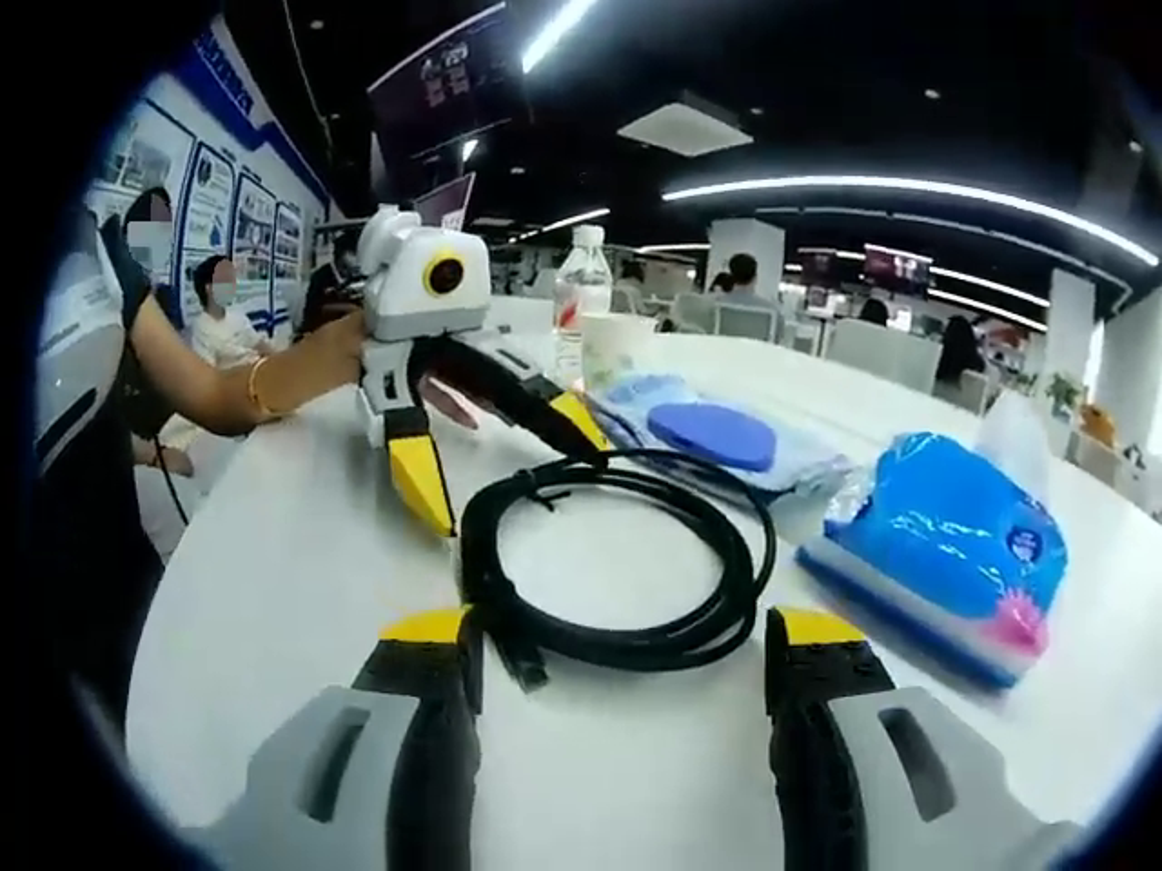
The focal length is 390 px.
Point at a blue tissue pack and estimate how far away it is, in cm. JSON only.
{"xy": [934, 539], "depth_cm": 11.0}
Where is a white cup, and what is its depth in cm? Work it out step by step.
Location: (614, 340)
Opposite edges: (581, 351), (645, 351)
Size in pixels = 645 − 581 = 64 px
Actual size ≈ 5.9 cm
Distance = focal length × actual size / size in pixels = 390 × 5.9 / 64 = 36.0 cm
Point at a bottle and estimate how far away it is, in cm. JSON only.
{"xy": [583, 291], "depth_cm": 37.7}
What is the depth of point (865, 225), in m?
3.68
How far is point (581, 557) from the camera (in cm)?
16.4
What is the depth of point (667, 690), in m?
0.10
